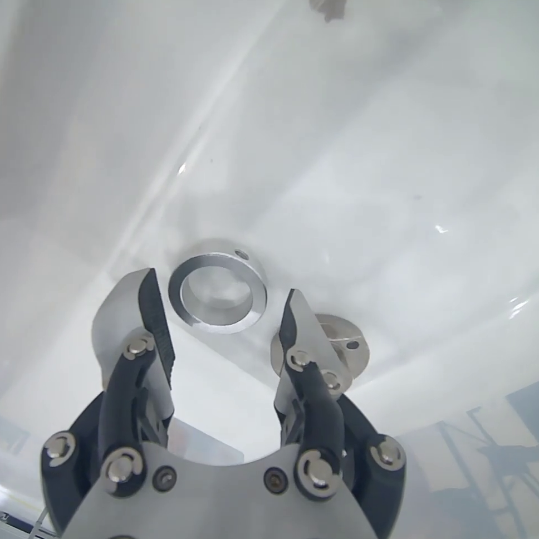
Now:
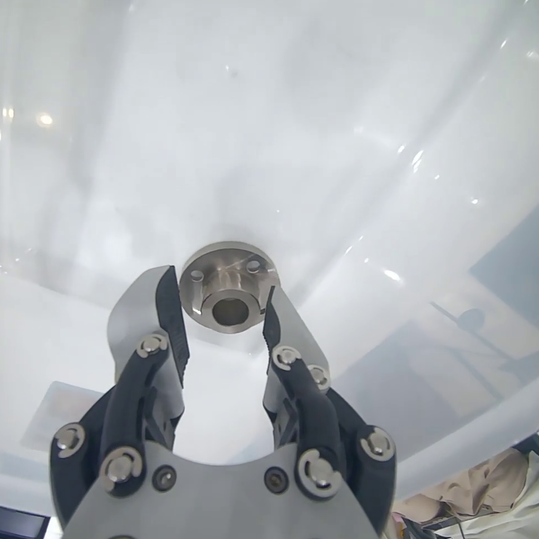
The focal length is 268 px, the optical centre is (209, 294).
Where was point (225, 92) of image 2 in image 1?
[409, 213]
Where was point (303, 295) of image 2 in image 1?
[381, 378]
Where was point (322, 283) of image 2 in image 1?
[402, 373]
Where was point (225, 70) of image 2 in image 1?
[418, 197]
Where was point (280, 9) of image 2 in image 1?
[485, 169]
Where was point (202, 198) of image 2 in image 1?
[341, 284]
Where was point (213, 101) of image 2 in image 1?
[395, 216]
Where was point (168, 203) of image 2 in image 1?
[309, 279]
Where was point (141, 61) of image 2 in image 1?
[353, 167]
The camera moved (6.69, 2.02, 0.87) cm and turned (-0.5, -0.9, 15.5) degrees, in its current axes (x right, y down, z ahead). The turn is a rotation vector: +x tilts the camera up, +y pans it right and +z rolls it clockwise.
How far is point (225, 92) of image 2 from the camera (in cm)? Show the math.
Same point in image 1: (409, 213)
Lens distortion: too large to triangulate
Estimated depth ~ 9.8 cm
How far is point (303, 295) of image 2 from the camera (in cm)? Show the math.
Same point in image 1: (381, 378)
Lens distortion: small
Corrected for the turn = (381, 378) rotated by (0.5, 0.9, -15.5) degrees = (403, 326)
Disparity in x = 403 - 303 = 100 px
Pixels from centre = 403 - 209 = 194 px
Depth = (focal length * move right - pixels from centre * move ahead) / disparity = (268 * 6.69 - 194 * 0.87) / 100 = (1792.92 - 168.78) / 100 = 1624.14 / 100 = 16.2 cm
